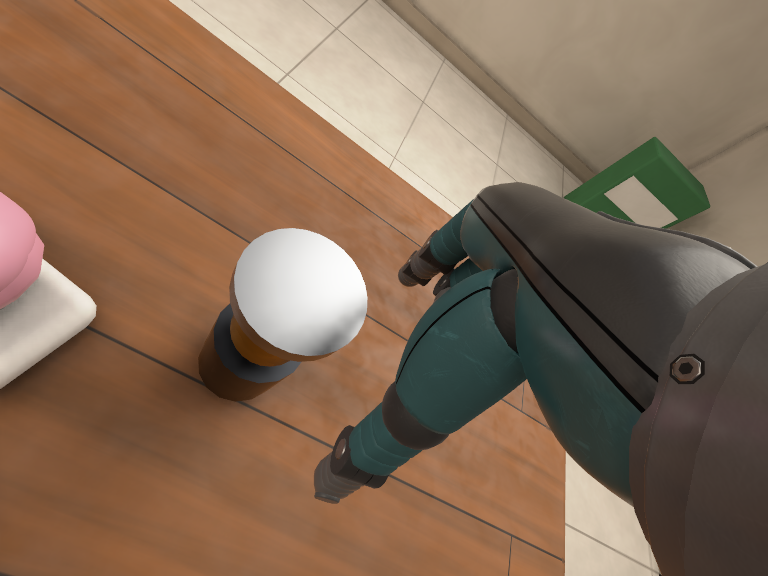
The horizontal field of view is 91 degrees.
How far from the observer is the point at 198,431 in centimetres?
29.3

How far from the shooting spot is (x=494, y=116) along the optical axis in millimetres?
2629

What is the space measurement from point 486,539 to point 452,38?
2907mm

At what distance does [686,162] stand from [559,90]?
106.2cm

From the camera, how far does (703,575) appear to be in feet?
0.13

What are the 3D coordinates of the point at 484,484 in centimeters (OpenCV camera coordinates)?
(11.0, 21.4, 41.1)

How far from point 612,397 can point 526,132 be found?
3.16m

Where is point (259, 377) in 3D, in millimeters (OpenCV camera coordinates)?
(-86, 62, 260)

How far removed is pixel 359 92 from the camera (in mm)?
1916

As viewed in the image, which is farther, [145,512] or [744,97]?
[744,97]

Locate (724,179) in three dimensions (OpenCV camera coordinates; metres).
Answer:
(2.193, -0.699, 2.428)

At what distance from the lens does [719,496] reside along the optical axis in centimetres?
3.7

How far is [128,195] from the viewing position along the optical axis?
0.34m

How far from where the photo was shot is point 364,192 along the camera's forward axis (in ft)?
1.63

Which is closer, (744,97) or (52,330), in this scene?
(52,330)

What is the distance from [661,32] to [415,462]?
2.93 meters

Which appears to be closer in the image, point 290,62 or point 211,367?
point 211,367

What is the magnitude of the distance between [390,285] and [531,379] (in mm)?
381

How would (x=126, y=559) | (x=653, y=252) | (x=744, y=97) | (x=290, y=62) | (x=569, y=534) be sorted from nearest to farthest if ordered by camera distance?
(x=653, y=252) < (x=126, y=559) < (x=569, y=534) < (x=290, y=62) < (x=744, y=97)

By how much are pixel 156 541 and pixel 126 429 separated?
0.08 m

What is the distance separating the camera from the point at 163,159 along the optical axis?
0.37 m

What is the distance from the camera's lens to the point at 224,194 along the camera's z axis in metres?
0.39

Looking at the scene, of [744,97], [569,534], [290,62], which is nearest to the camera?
[569,534]
